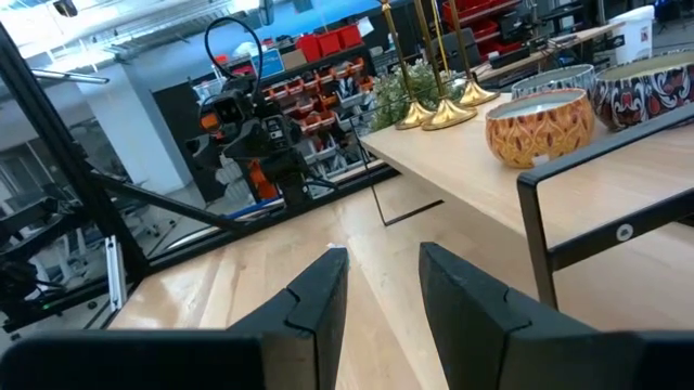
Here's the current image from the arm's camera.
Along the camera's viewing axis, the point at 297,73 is 248.8 centimetres out.
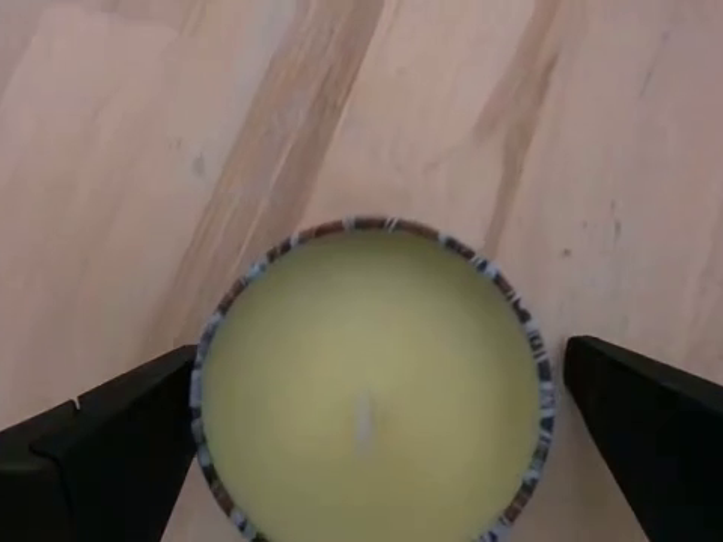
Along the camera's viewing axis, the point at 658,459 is 8.1 centimetres out.
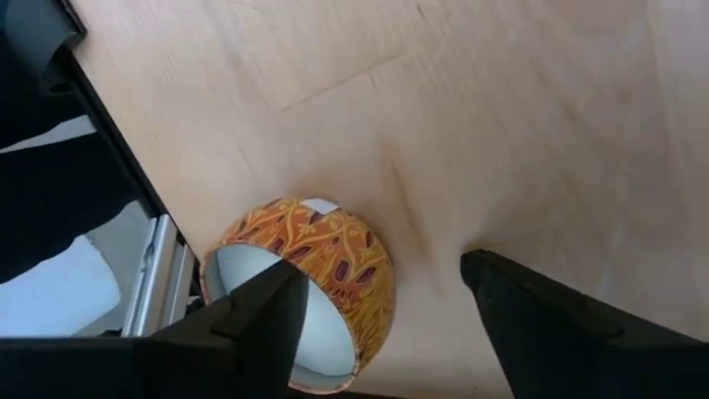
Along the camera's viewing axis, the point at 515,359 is 8.2 centimetres out.
